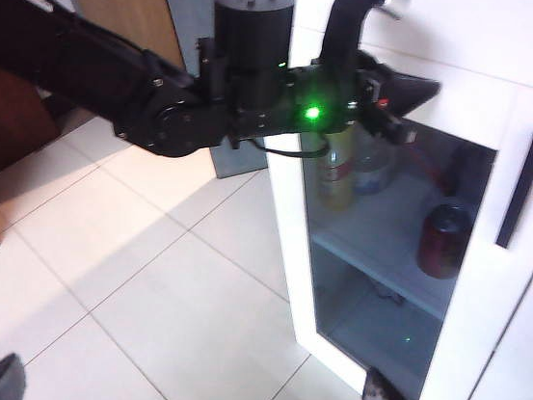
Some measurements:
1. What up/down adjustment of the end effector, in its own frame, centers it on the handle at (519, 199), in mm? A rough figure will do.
down: 133 millimeters
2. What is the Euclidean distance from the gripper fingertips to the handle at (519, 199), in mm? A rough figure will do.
approx. 428 millimeters
